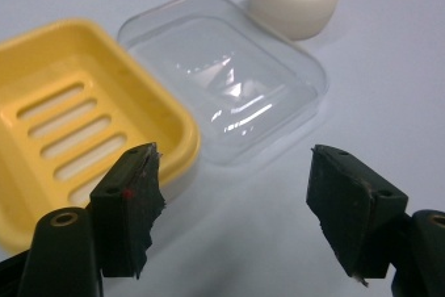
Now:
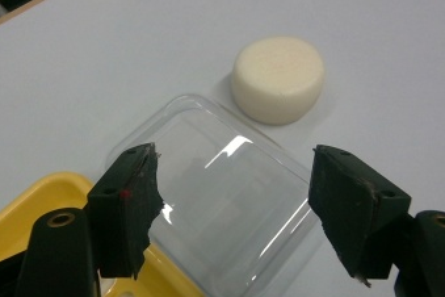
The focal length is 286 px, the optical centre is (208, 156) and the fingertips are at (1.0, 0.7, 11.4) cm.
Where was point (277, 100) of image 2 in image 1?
[294, 4]
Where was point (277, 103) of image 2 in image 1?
[293, 6]
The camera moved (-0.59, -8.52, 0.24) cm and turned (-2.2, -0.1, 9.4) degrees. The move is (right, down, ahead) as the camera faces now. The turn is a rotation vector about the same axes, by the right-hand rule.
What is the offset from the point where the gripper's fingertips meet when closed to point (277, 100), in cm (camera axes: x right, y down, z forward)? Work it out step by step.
Match in image 1: (294, 4)
Lens distortion: small
Corrected for the turn = (294, 4) rotated by (2.2, 0.1, -9.4) degrees = (269, -23)
Shift in y = -23 − 100 = -123 px
Pixels from centre = -23 − 156 = -179 px
Depth = (focal length × move down − pixels from centre × move ahead) ÷ shift = (286 × (-8.52) − (-179) × 0.24) ÷ (-123) = (-2436.72 − (-42.96)) ÷ (-123) = -2393.76 ÷ (-123) = 19.5 cm
Right of the camera = (x − centre x) × depth ÷ focal length = (277 − 208) × 19.5 ÷ 286 = 4.7 cm
Down from the camera = (y − centre y) × depth ÷ focal length = (100 − 156) × 19.5 ÷ 286 = -3.8 cm
From the fingertips = (right, down, depth) − fingertips = (4.7, -3.8, 19.5) − (1.0, 0.7, 11.4) = (3.7, -4.5, 8.1) cm
Between the fingers? no
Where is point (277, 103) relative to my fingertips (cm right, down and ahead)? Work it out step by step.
Match in image 1: (293, 6)
Lens distortion: small
Corrected for the turn = (293, 6) rotated by (2.2, 0.1, -9.4) degrees = (268, -21)
Shift in y = -21 − 103 = -124 px
Pixels from centre = -21 − 156 = -177 px
Depth = (focal length × move down − pixels from centre × move ahead) ÷ shift = (286 × (-8.52) − (-177) × 0.24) ÷ (-124) = (-2436.72 − (-42.48)) ÷ (-124) = -2394.24 ÷ (-124) = 19.3 cm
Right of the camera = (x − centre x) × depth ÷ focal length = (277 − 208) × 19.3 ÷ 286 = 4.7 cm
Down from the camera = (y − centre y) × depth ÷ focal length = (103 − 156) × 19.3 ÷ 286 = -3.6 cm
From the fingertips = (right, down, depth) − fingertips = (4.7, -3.6, 19.3) − (1.0, 0.7, 11.4) = (3.7, -4.3, 7.9) cm
Between the fingers? no
